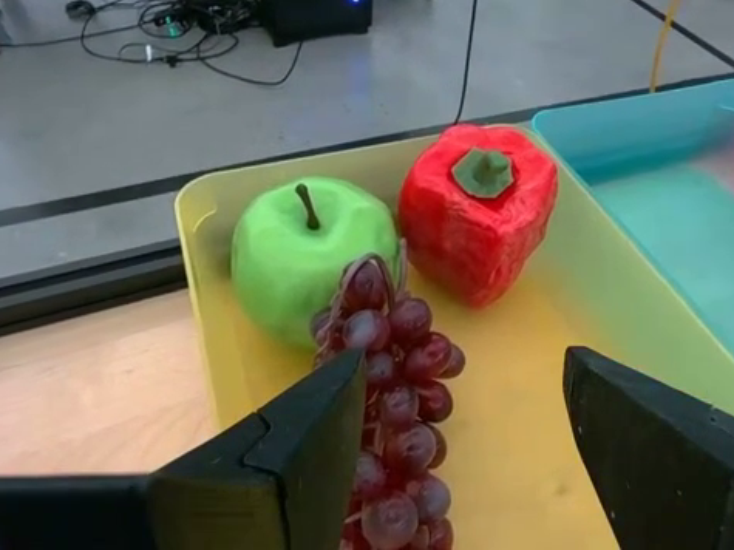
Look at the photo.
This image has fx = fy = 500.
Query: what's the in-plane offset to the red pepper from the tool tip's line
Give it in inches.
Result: right by 0.6 inches / up by 0.3 inches
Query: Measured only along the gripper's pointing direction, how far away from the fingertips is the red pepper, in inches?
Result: approximately 4.8 inches
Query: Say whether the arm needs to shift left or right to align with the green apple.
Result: left
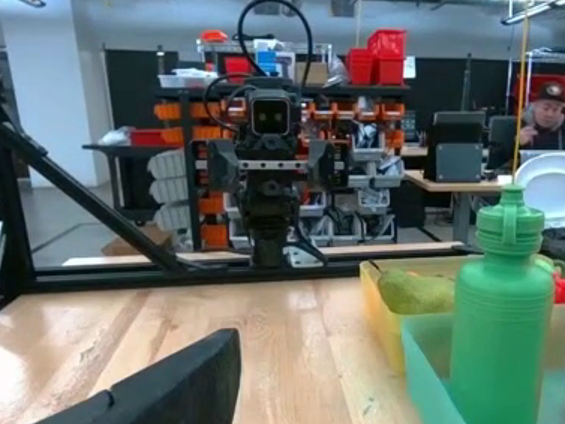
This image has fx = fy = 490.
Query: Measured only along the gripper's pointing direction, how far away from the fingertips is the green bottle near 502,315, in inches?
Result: approximately 8.2 inches
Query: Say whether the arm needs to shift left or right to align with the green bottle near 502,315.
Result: right
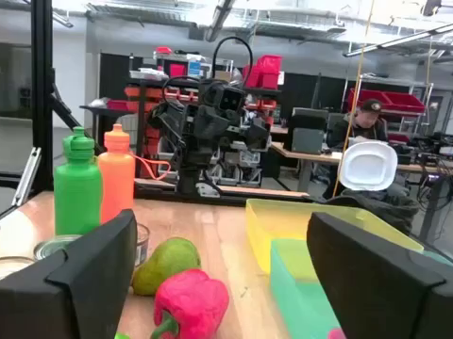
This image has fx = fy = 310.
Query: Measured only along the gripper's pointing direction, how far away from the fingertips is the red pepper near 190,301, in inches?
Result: approximately 5.7 inches
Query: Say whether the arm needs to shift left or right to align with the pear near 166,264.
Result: left
